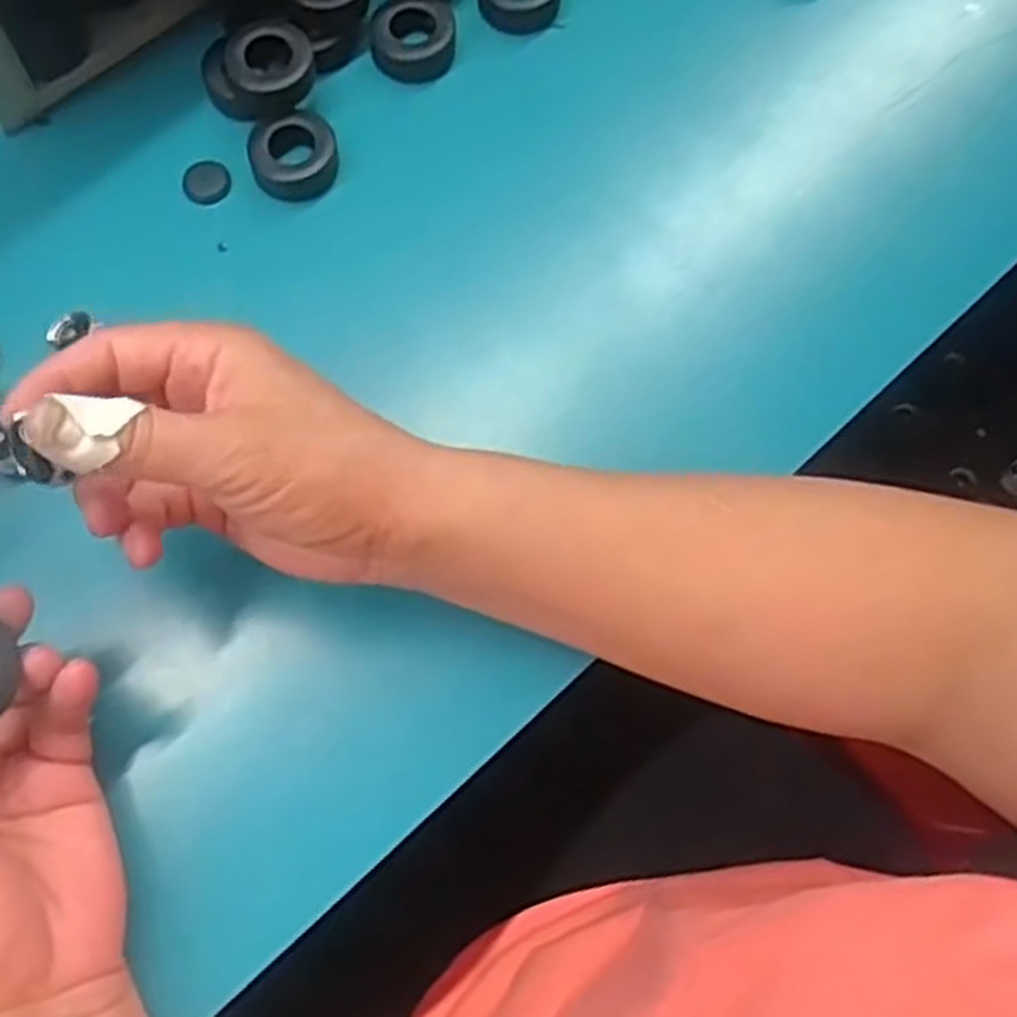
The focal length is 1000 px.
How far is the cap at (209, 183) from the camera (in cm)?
44.0
